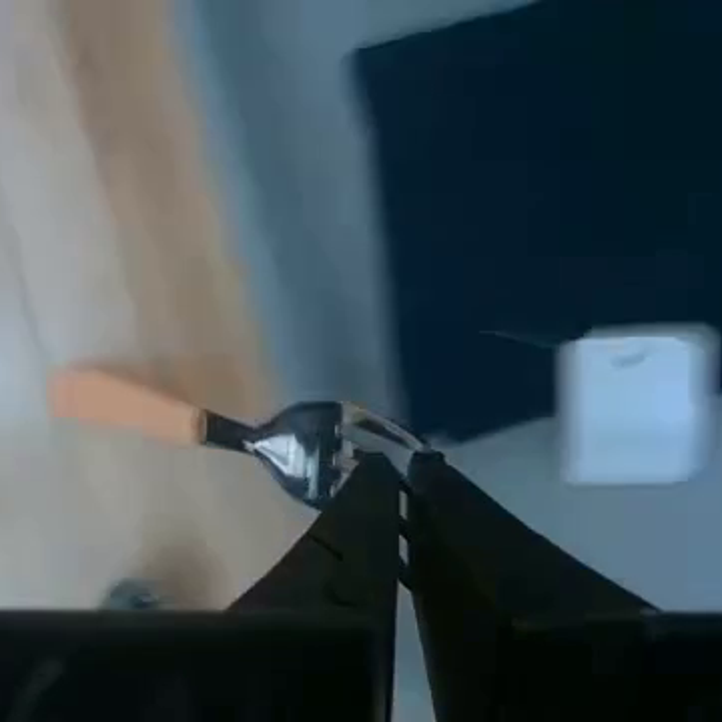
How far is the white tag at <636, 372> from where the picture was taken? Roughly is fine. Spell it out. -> Eighteen centimetres
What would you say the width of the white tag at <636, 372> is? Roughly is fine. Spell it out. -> Four centimetres
